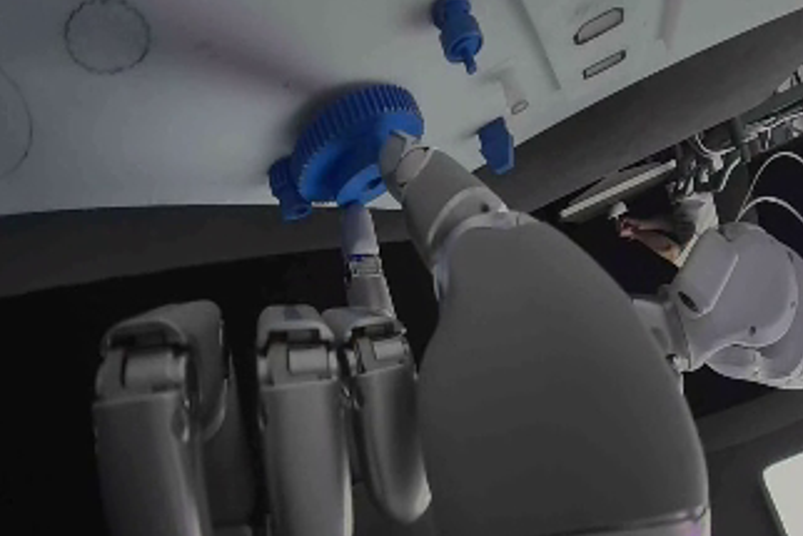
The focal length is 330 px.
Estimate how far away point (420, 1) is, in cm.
8.8
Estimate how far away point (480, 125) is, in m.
0.189
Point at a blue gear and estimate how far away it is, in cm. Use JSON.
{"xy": [335, 160], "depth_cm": 12.8}
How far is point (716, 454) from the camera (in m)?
2.036
